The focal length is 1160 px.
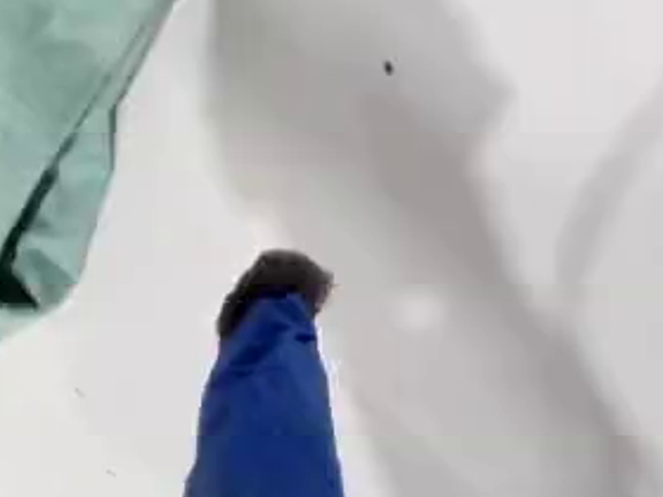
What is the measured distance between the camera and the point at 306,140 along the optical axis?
0.992 feet

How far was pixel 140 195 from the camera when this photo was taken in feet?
1.06

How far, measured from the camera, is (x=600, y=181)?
0.28 metres

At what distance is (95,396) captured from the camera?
0.34 meters

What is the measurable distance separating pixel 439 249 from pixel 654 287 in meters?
0.05

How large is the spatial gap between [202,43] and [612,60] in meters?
0.10

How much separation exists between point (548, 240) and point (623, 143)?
0.093 feet

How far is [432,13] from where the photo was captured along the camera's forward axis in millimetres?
282

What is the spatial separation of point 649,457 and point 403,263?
7.7 cm

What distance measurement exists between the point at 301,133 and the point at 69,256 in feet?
0.26

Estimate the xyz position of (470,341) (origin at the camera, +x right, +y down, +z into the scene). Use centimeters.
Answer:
(3.5, 2.4, 30.0)

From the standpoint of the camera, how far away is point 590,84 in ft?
0.90

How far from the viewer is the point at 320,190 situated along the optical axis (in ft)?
1.00

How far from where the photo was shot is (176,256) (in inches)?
12.76

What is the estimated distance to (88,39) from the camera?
0.30 meters

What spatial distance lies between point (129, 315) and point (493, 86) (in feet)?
0.40

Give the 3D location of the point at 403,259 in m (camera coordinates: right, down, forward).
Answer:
(0.018, 0.003, 0.301)

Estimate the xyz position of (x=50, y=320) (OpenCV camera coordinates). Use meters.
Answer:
(-0.084, 0.021, 0.342)
